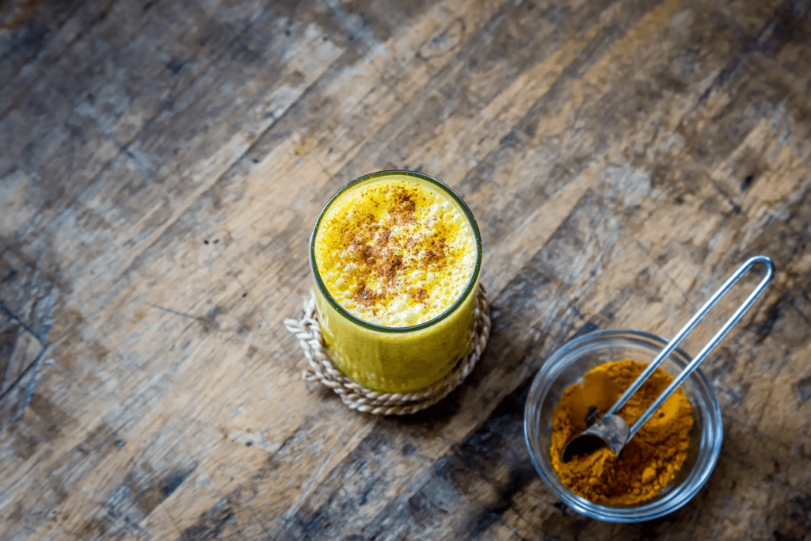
- In this picture, how far from the camera is the metal spoon?
(a) 10.7 inches
(b) 41.0 inches
(c) 20.9 inches
(d) 80.3 inches
- (c) 20.9 inches
- How far does the yellow drink lie from the point of view of this shot?
(a) 27.7 inches
(b) 19.4 inches
(c) 13.5 inches
(d) 39.7 inches
- (b) 19.4 inches
- Give me the depth of the small clear bowl at (x=574, y=373).
(a) 22.3 inches
(b) 35.7 inches
- (a) 22.3 inches
